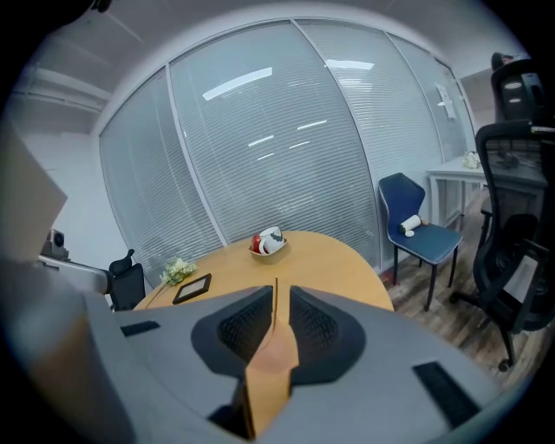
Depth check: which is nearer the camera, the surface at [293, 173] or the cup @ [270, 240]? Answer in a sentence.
Of the two, the surface at [293, 173] and the cup @ [270, 240], the one nearest the camera is the cup @ [270, 240].
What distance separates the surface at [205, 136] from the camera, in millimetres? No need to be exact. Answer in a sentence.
The range from the camera to the surface at [205, 136] is 669 mm.
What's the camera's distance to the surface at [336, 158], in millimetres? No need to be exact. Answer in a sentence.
From the look of it, the surface at [336, 158] is 731 mm from the camera.
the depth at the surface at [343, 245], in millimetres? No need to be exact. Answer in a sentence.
The z-distance from the camera to the surface at [343, 245] is 388 mm.
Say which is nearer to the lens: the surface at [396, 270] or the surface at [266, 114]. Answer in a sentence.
Measured from the camera, the closer of the surface at [396, 270] and the surface at [266, 114] is the surface at [266, 114].
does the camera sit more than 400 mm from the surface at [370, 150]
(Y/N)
Y
